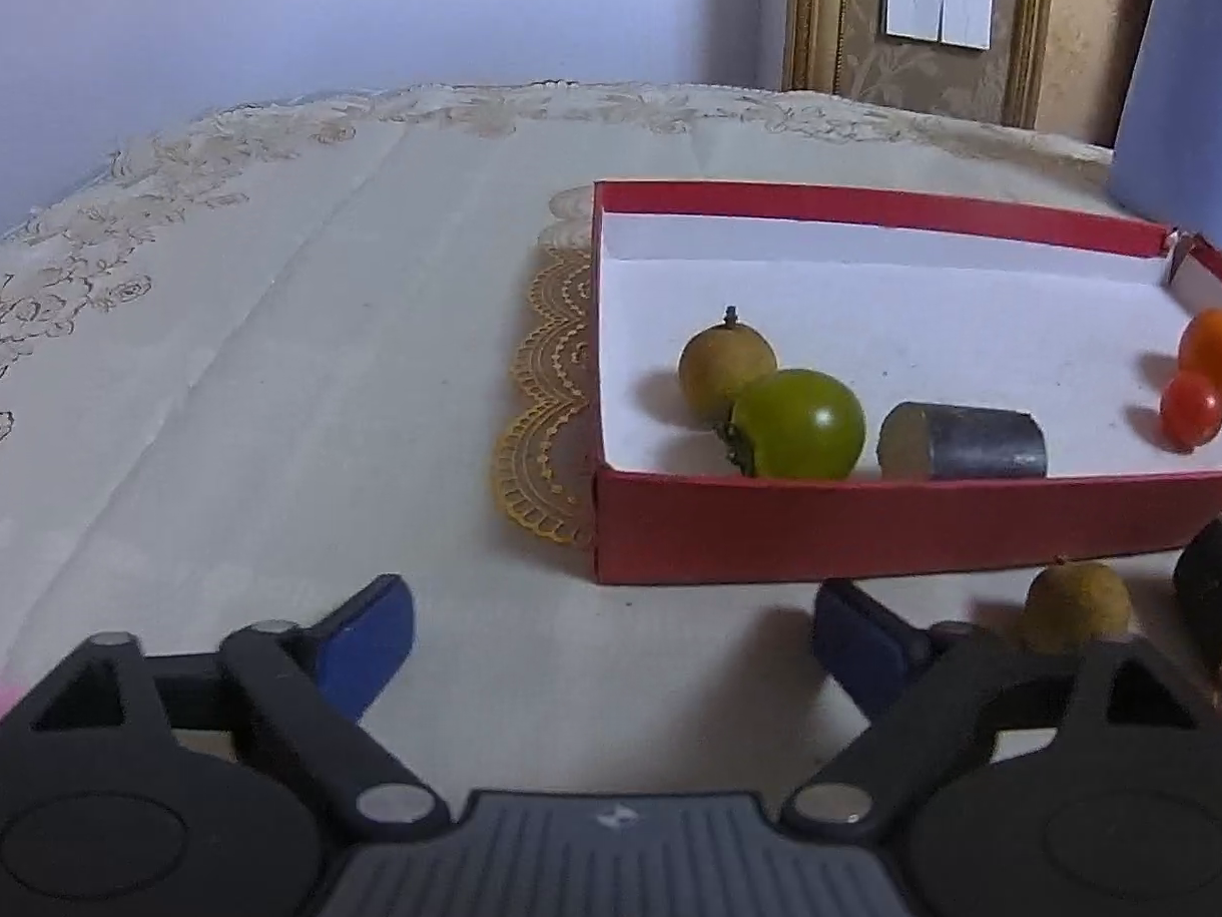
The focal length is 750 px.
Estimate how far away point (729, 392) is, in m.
0.21
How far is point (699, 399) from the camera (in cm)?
21.3
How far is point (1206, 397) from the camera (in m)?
0.20
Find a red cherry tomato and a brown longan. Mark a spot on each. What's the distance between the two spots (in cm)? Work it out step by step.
Red cherry tomato: at (1193, 409), depth ≈ 20.6 cm
Brown longan: at (722, 367), depth ≈ 20.9 cm
Difference in the image plane ≈ 17.4 cm
Depth difference = 20.9 − 20.6 = 0.3 cm
Total distance = √(difference in the image plane² + depth difference²) = √(17.4² + 0.3²) = 17.4 cm
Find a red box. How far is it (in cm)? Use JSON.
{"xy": [988, 537], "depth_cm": 16.2}
